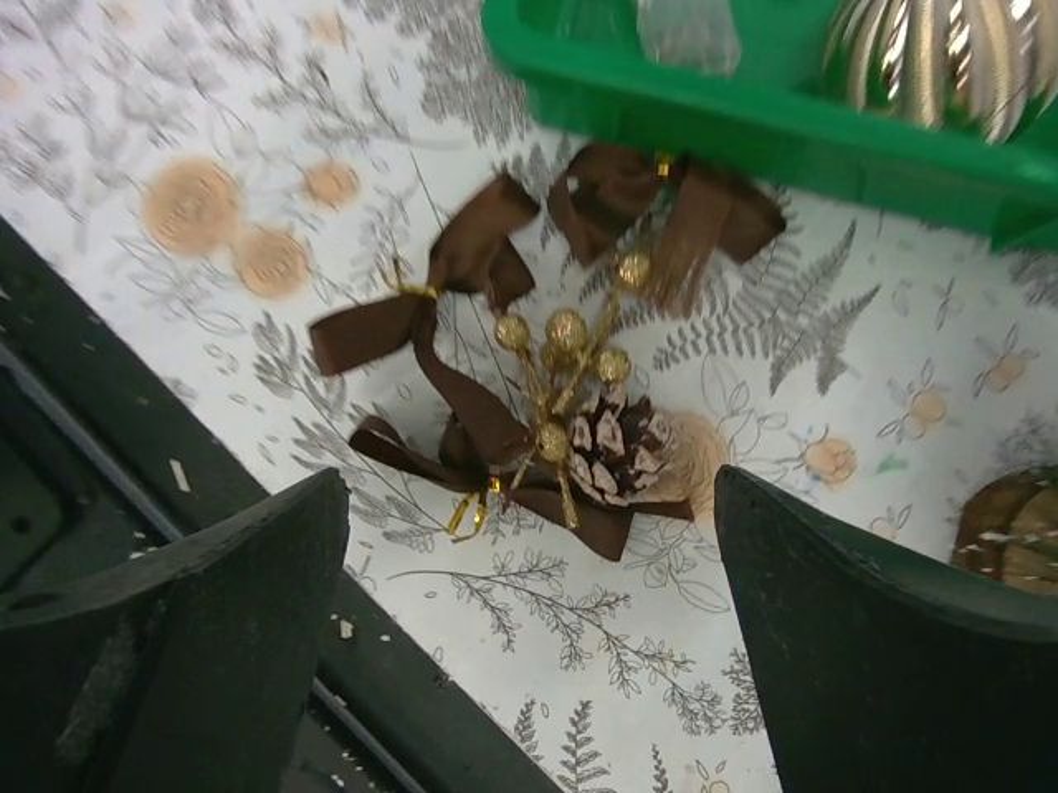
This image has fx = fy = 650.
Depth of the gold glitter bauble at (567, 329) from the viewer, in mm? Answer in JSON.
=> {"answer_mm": 239}
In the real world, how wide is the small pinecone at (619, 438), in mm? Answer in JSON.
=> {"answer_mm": 35}
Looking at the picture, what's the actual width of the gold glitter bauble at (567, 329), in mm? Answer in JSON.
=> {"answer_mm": 15}
